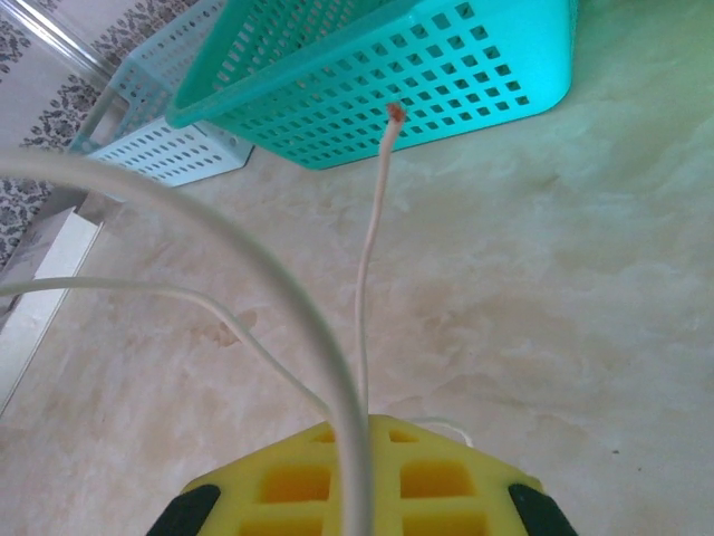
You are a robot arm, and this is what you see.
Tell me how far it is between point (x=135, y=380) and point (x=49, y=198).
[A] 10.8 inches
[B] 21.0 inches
[B]
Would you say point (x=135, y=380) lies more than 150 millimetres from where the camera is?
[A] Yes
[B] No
[A]
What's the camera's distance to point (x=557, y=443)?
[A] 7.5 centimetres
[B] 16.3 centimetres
[B]
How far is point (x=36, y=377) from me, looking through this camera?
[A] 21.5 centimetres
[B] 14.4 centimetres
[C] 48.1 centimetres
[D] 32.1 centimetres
[C]
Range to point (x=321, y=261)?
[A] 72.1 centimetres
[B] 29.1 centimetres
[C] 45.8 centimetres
[B]
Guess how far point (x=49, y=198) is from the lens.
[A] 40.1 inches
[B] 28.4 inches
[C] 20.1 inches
[B]
